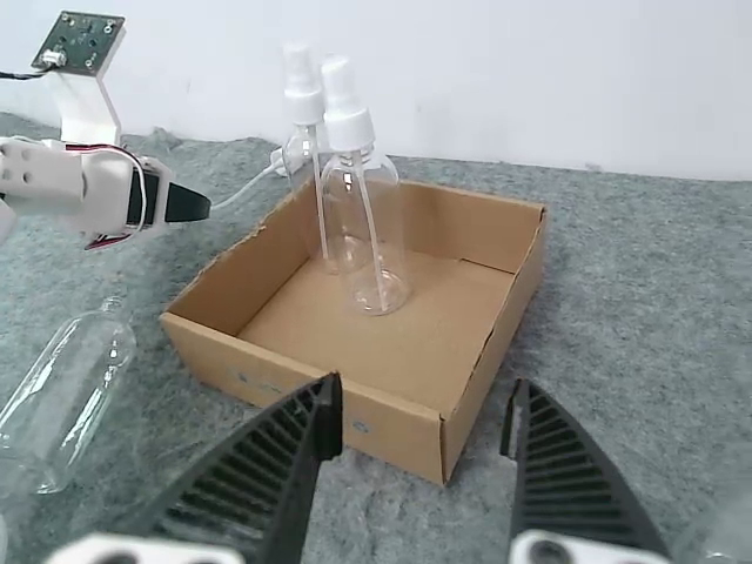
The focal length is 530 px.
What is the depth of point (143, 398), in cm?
36.5
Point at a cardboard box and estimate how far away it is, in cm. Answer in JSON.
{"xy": [262, 322], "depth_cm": 41.6}
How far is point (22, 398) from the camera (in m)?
0.376
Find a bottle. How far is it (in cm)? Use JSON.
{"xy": [51, 417], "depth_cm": 36.2}
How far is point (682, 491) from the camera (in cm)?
27.7
